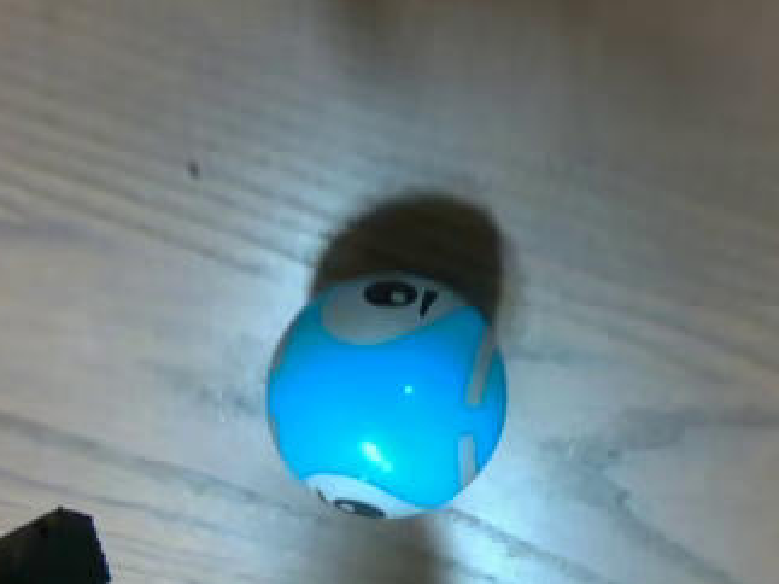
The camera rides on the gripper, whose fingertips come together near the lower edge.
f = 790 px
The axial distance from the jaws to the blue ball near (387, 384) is 7 cm.
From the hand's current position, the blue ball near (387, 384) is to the left.
